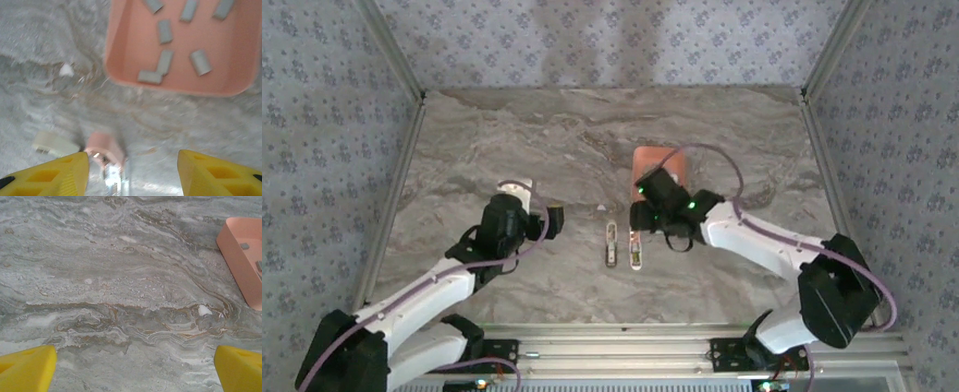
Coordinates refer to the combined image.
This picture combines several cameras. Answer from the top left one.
(1) Am I to the right of the stapler near (105,148), meaning I should slide left? True or false?
Solution: true
(2) how should the end effector move to reach the staples near (165,61), relative to itself
Solution: right by 1.5 inches, up by 1.3 inches, forward by 4.4 inches
(3) How far past the fingertips, in the pointing direction, is the salmon tray near (122,75)?
Solution: 4.6 inches
(4) how far left-right is the salmon tray near (122,75) relative to the hand
Solution: left by 0.4 inches
(5) wrist view, fingers at the salmon tray near (122,75), up or down?
Solution: up
